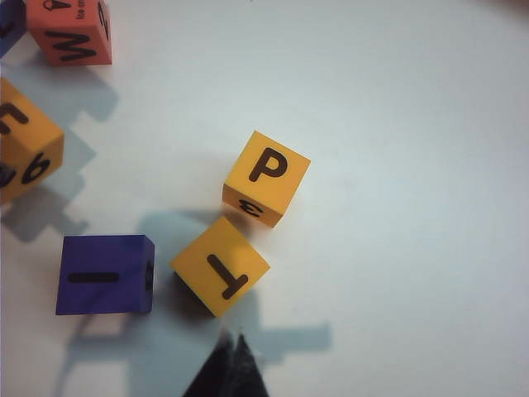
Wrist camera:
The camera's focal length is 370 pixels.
After a horizontal flip of the image, would the yellow-orange block seen at x=261, y=184 sit on the right side of the blue block seen at x=17, y=16?
no
Measuring how far the red-orange block seen at x=70, y=29 is from the yellow block seen at x=219, y=266, with the tape's end hooked on the yellow block seen at x=219, y=266, which way does the tape run across the photo: left or right?
left
If the image were flipped left-to-right, on which side of the blue block seen at x=17, y=16 would the yellow-orange block seen at x=261, y=184 be, right or left?
left
Which object has less sideways clearance from the picture's left border, the yellow block seen at x=219, y=266 or the purple block seen at x=107, y=270?
the purple block
Which edge of the photo, left or right, is the red-orange block seen at x=70, y=29 farther from?
right
For the purple block seen at x=107, y=270 to come early in a sideways sweep across the picture, which side should the sweep start on, left or right?
left
